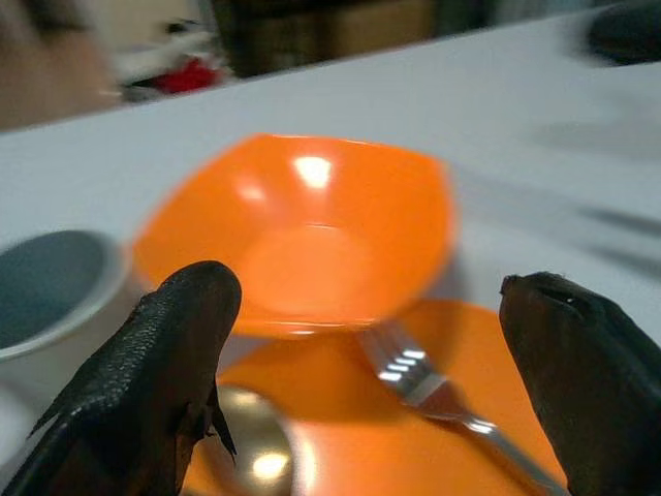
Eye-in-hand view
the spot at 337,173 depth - 31.6 cm
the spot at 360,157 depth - 31.1 cm
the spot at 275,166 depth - 31.6 cm
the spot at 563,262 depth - 28.8 cm
